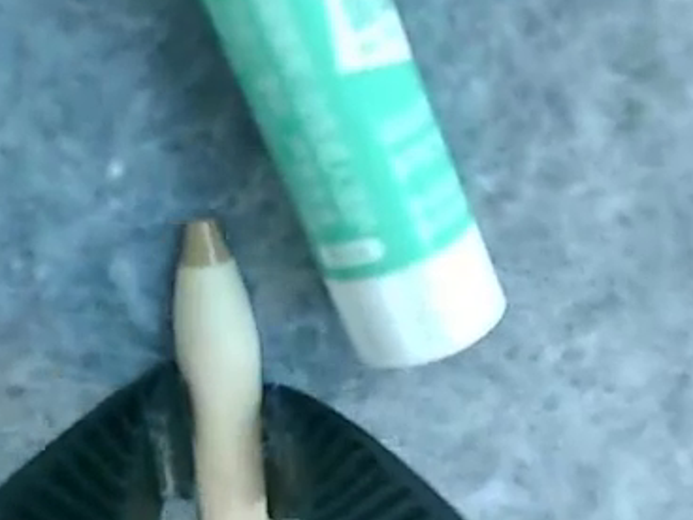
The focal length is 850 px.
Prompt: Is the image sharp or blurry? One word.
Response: Blurry

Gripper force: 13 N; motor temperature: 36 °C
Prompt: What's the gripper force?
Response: The gripper force is 13 N.

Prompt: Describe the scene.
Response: A green tube with a white end, which looks like a glue stick, lies on a mottled blue-grey surface. To its left is a slim cream object with a brownish tip, like a pen or pencil, between the dark ribbed jaws of a gripper at the bottom edge.

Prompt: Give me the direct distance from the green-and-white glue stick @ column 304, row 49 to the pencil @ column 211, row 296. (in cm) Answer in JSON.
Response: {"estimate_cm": 4}

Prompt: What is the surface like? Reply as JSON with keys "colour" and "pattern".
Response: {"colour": "blue-grey", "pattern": "mottled"}

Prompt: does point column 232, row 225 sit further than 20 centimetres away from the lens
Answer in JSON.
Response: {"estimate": false}

